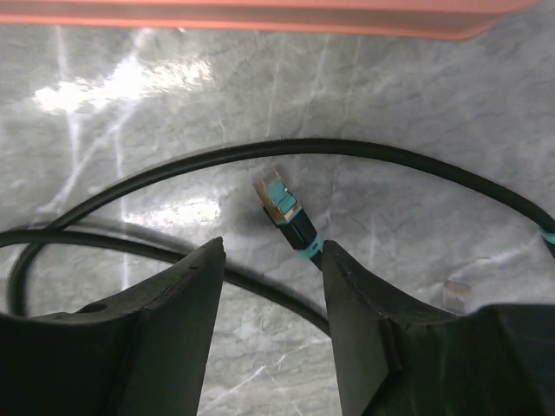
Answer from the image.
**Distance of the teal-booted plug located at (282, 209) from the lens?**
0.151 m

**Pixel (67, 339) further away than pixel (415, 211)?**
nope

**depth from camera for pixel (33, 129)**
0.150 m

